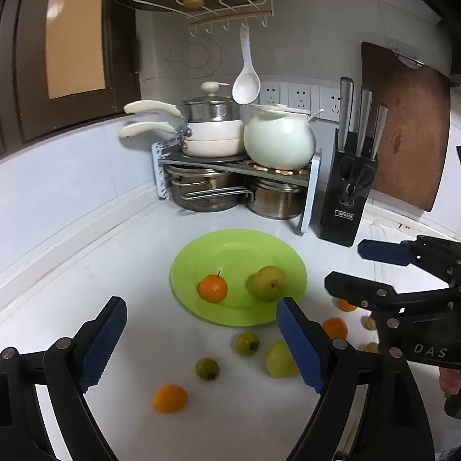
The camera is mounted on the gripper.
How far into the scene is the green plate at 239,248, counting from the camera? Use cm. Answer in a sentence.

From the lens, the green plate at 239,248 is about 40.9 centimeters away.

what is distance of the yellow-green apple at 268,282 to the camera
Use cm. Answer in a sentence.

The yellow-green apple at 268,282 is at a depth of 28.4 centimeters.

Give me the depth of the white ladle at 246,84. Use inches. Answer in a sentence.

In this image, the depth of the white ladle at 246,84 is roughly 15.9 inches.

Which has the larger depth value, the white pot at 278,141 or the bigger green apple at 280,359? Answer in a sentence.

Of the white pot at 278,141 and the bigger green apple at 280,359, the more remote from the camera is the white pot.

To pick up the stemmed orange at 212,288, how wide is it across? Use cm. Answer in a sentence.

Side to side, the width of the stemmed orange at 212,288 is about 4.2 centimeters.

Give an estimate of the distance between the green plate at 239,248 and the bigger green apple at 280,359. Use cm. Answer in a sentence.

The actual distance between the green plate at 239,248 and the bigger green apple at 280,359 is close to 24.1 centimeters.

